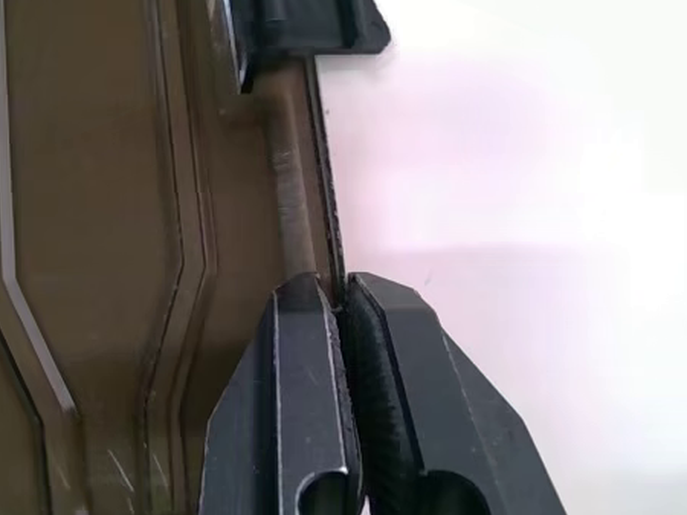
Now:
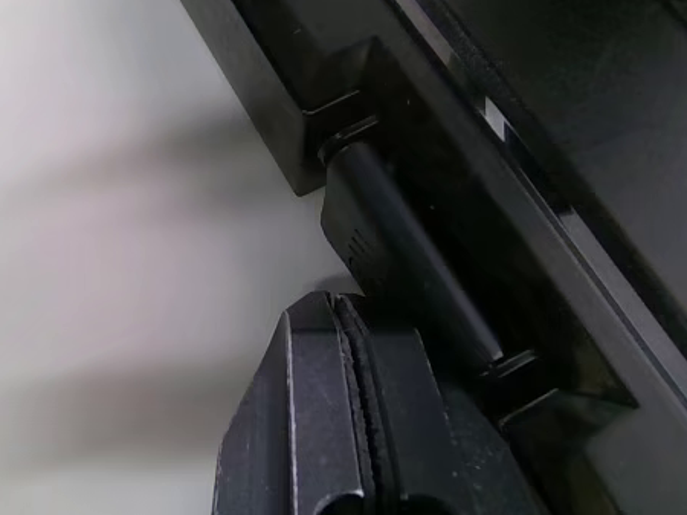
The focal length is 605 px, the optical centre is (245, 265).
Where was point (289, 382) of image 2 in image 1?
on the gripper
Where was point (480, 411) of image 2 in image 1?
on the gripper
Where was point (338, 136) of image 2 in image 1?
moved
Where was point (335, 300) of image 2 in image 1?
on the gripper
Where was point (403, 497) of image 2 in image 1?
on the gripper
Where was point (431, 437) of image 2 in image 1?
on the gripper
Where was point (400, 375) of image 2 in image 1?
on the gripper
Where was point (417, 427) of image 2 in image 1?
on the gripper
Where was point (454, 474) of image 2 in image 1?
on the gripper
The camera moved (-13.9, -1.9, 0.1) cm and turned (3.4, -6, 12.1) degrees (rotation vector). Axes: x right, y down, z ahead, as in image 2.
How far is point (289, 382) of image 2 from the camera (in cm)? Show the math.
In image 1: it moves with the camera, so can't triangulate
Depth ≈ 6.6 cm
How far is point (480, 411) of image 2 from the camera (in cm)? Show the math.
In image 1: it moves with the camera, so can't triangulate
Depth ≈ 6.6 cm
